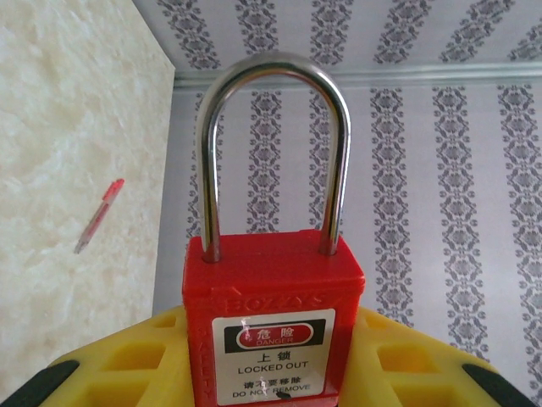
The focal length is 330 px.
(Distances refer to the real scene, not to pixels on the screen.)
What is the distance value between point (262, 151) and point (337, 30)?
28.2 cm

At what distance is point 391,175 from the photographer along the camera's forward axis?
707mm

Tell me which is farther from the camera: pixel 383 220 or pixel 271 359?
pixel 383 220

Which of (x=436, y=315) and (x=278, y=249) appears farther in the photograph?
(x=436, y=315)

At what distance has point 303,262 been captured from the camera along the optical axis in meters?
0.074

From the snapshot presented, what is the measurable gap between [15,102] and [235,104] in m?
0.498

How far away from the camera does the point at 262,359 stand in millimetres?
77

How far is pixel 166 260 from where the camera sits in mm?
714

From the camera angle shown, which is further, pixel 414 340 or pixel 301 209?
pixel 301 209

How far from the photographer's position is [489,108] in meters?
0.708

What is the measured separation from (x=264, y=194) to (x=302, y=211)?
91 millimetres

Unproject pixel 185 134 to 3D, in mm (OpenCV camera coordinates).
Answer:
(-183, -166, 768)

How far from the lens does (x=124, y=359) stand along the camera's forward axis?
69 mm

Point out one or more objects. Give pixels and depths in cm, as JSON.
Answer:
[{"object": "red plastic padlock", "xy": [271, 305], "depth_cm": 7.0}]

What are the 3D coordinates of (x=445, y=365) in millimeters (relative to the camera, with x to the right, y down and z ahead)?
(34, 30, 62)

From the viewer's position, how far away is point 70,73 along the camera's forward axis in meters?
0.408

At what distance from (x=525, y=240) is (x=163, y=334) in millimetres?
793

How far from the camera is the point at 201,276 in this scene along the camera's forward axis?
6.9cm
